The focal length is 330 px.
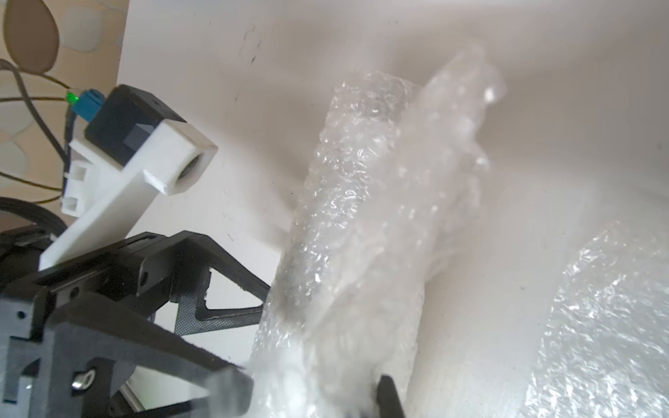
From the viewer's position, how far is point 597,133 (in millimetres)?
166

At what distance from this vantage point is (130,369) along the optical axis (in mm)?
172

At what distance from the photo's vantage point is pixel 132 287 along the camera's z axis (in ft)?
0.630

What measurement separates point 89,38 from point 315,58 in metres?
0.489

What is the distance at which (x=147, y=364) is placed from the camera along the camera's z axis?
15.2 cm

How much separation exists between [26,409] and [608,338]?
265 millimetres

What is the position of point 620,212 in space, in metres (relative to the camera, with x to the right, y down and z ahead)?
(0.149, 0.002, 0.158)

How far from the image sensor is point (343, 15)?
27.3cm

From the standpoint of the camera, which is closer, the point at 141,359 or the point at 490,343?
the point at 141,359

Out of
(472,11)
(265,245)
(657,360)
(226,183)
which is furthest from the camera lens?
(226,183)

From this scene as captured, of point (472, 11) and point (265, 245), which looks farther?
point (265, 245)

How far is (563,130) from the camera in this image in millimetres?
175

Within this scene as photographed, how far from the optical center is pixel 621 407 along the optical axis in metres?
0.155

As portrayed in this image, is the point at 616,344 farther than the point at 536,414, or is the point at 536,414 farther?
the point at 536,414

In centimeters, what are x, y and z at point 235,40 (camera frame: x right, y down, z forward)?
(-10.0, -16.2, 35.5)

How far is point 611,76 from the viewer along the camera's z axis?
0.163 metres

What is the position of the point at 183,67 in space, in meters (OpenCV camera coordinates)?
(-0.177, -0.156, 0.413)

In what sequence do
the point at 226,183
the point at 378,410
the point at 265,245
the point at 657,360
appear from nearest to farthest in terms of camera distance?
1. the point at 378,410
2. the point at 657,360
3. the point at 265,245
4. the point at 226,183

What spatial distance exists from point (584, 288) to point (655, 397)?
0.055 m

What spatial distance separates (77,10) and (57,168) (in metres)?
0.234

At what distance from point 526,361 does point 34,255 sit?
27.7cm

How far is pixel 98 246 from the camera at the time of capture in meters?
0.190

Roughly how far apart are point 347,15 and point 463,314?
23.1 centimetres
